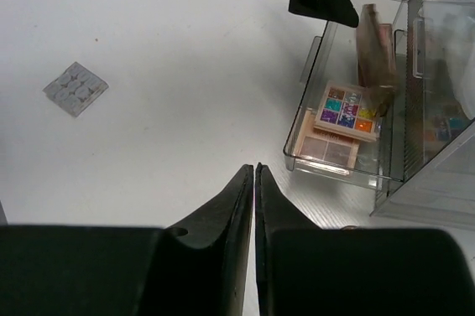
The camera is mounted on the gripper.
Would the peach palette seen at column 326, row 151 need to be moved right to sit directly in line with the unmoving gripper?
No
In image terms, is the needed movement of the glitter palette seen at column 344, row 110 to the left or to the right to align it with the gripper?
Left
